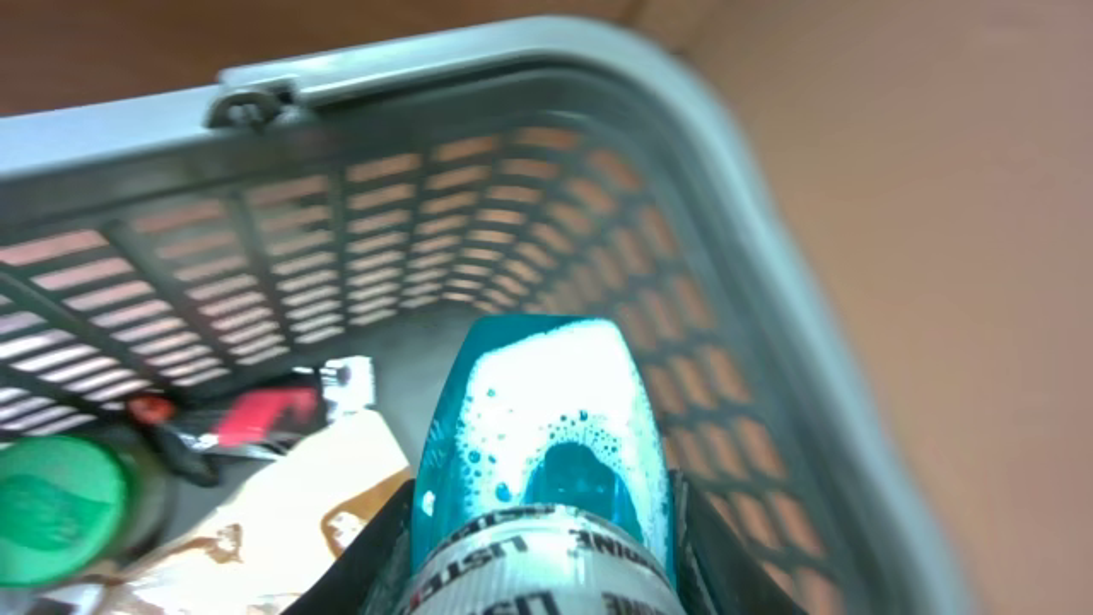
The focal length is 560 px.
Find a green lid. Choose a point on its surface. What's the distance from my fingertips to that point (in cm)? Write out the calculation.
Where the fingertips would meet: at (542, 505), depth ≈ 9.5 cm
Green lid: at (62, 475), depth ≈ 25.3 cm
Ahead = object depth - fingertip depth = 25.3 - 9.5 = 15.8 cm
Right of the fingertips ≈ -22.3 cm
Down from the fingertips ≈ 4.3 cm
Distance = √(ahead² + right² + down²) = √(15.8² + (-22.3)² + 4.3²) = 27.7 cm
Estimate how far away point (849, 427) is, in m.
0.201
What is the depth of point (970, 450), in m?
0.508
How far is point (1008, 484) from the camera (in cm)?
48.8
